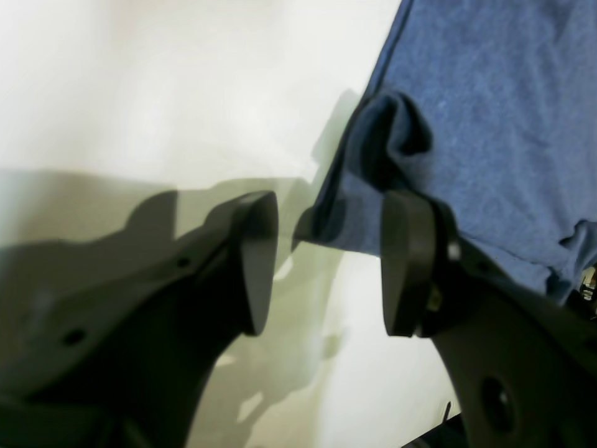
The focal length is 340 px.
Prompt: Depth to the point at (410, 351), please.
Response: Approximately 0.228 m

Prompt: Depth check: which is nearer the camera, the point at (237, 28) or the point at (377, 31)?
Response: The point at (237, 28)

Prompt: which of the point at (74, 119) and the point at (219, 178) does the camera see from farther away
Response: The point at (219, 178)

Prompt: Give me the depth of the point at (487, 132).
Response: Approximately 0.193 m

